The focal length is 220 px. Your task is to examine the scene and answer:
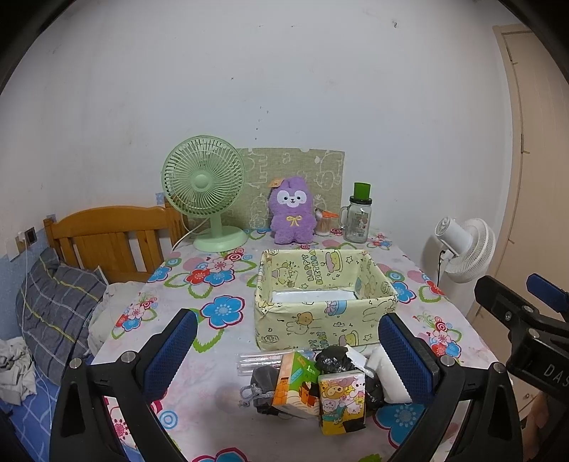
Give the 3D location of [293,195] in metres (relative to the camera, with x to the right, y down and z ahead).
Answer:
(0.020, -0.164, 0.665)

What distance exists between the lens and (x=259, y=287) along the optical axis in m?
0.293

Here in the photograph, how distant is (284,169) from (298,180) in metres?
0.063

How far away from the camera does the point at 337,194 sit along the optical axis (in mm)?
753

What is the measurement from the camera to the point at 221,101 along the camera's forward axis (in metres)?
0.583

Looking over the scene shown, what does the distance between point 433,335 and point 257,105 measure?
2.563ft

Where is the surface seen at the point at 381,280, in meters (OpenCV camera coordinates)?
(0.148, 0.050, 0.317)

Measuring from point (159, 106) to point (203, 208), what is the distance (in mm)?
471

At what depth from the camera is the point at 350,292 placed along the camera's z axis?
42.1 centimetres

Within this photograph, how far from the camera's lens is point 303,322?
269 mm

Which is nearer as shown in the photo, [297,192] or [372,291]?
[372,291]

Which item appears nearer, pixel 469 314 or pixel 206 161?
pixel 206 161

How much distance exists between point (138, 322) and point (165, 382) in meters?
0.362

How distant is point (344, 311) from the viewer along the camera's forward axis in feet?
0.872

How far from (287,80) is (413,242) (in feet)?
2.703

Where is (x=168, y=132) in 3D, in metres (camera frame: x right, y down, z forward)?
(-0.414, -0.407, 0.605)

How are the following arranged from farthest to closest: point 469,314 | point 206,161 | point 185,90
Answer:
point 469,314 → point 185,90 → point 206,161

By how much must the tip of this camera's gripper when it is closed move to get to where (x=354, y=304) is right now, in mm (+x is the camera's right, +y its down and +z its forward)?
(85, 36, 133)

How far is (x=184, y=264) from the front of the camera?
1.767ft

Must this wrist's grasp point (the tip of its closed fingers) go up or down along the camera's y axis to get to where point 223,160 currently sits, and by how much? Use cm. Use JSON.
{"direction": "up", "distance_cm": 24.5}

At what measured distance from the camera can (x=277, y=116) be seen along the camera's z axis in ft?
2.054

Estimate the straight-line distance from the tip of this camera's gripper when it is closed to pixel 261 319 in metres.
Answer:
0.147

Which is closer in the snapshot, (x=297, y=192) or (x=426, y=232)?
(x=297, y=192)

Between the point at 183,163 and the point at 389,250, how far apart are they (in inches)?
24.76

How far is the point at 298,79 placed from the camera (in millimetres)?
570

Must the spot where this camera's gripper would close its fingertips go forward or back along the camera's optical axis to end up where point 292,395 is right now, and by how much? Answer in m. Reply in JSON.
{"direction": "forward", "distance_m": 0.058}

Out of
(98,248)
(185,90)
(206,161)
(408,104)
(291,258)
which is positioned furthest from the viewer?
(98,248)
